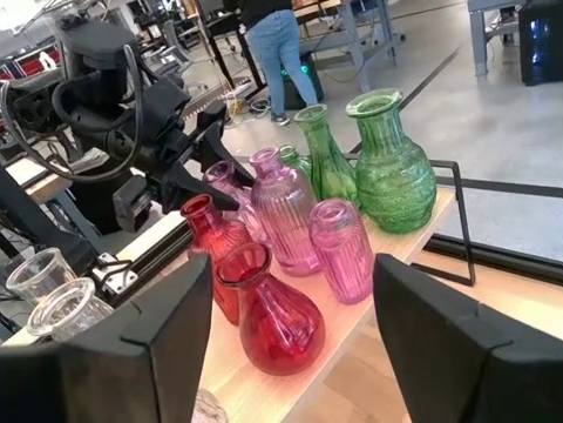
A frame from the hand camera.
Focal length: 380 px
Turning the picture a quarter turn clockwise, is the wide round lip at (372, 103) then above or below the red vase at (280, 316)?
Answer: below
Exchanging the wide round lip with the red vase at (280, 316), does the wide round lip travel toward the image's left or right side?
Answer: left
Scanning the photo from top to bottom, do you reach the pink vase at (338, 230) after the wide round lip?
Answer: yes
